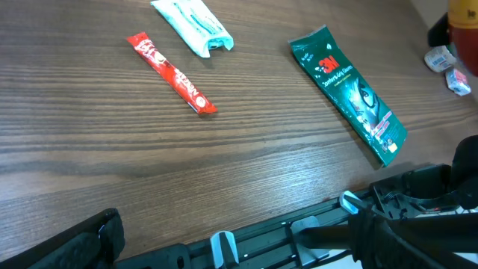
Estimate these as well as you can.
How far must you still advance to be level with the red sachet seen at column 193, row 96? 247 millimetres
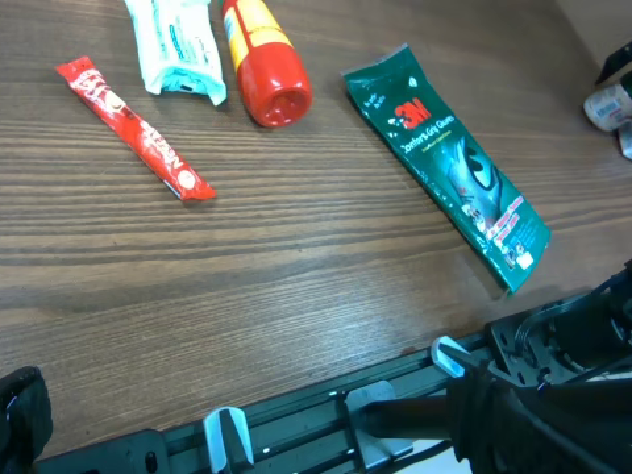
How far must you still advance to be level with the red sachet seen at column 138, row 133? 261 millimetres
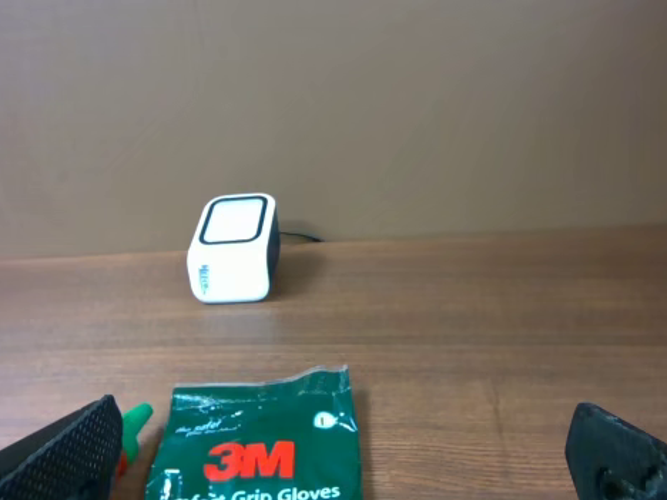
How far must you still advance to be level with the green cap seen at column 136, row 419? 178 millimetres
